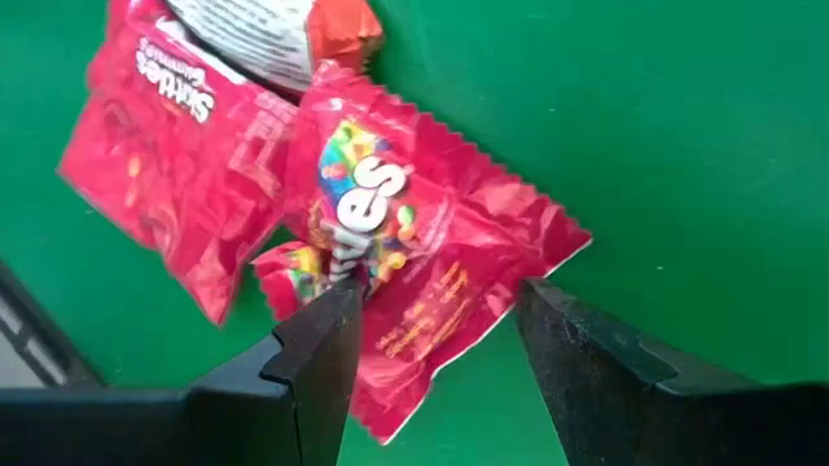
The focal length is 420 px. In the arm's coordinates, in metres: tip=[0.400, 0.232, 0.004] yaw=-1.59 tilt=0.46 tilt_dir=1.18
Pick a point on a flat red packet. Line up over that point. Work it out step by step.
Flat red packet: pixel (415, 260)
Where the gripper would land: (453, 303)
Gap right in the image: about -0.005 m
Gap up in the image: about 0.014 m
Image right, in the arm's axes = (cos(yaw), sin(yaw)) = (cos(-1.59), sin(-1.59)) = (-0.019, -1.000)
Image up, in the arm's axes = (-sin(yaw), cos(yaw)) = (1.000, -0.019)
Move = gap right * image right + gap up * image up = -0.005 * (-0.019, -1.000) + 0.014 * (1.000, -0.019) = (0.014, 0.005) m
Goal = tip + move = (0.400, 0.232) + (0.014, 0.005) = (0.414, 0.237) m
Length of the move = sqrt(0.014^2 + 0.005^2) = 0.015 m
Lined up to begin with (within 0.02 m)? 0.015 < 0.02, so yes
